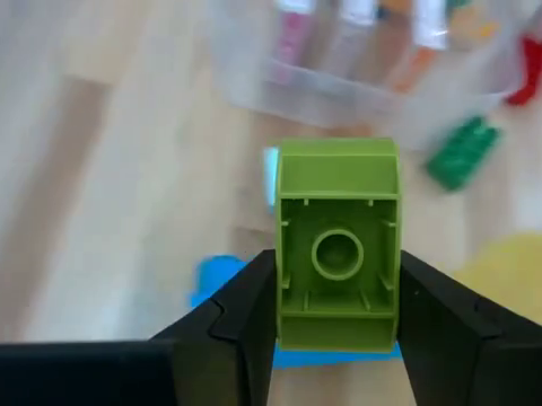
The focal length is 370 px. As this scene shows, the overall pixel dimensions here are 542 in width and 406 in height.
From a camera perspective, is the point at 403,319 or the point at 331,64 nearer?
the point at 403,319

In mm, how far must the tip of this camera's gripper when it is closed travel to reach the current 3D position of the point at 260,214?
138

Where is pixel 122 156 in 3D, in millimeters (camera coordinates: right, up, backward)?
(-95, 30, -244)

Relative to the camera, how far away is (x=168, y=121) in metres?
0.259

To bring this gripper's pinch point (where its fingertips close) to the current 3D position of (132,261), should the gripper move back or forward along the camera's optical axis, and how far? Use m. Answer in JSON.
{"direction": "forward", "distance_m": 0.113}

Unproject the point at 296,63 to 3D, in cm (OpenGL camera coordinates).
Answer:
(2.0, 10.7, -27.9)

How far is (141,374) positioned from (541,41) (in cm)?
43.3

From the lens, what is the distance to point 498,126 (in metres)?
0.309

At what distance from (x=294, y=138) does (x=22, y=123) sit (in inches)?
6.90

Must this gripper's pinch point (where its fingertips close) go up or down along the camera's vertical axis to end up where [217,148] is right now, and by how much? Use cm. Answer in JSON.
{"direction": "up", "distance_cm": 5.8}

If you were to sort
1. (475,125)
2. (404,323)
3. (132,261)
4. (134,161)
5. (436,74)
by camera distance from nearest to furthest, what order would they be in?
(404,323) < (132,261) < (134,161) < (475,125) < (436,74)

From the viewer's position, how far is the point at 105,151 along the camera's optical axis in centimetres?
24.3

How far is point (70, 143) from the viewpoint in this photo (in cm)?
24.2

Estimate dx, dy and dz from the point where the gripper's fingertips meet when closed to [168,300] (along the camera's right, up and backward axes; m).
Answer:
(-0.078, -0.036, -0.107)

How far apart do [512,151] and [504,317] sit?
0.300 m

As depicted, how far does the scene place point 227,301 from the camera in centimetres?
7.3

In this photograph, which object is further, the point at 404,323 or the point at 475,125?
the point at 475,125

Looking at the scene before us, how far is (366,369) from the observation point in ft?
0.708

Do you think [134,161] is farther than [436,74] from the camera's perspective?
No

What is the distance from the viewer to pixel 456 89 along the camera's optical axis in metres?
0.317

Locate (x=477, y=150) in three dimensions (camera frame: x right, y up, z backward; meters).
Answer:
(0.160, 0.041, -0.271)

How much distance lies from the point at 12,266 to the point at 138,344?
0.217 m

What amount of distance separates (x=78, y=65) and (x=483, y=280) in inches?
12.72

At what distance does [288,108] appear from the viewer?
0.278 m

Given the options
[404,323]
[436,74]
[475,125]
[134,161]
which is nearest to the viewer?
[404,323]

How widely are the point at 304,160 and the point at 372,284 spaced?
40 mm

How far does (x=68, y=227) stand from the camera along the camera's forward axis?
22.2 cm
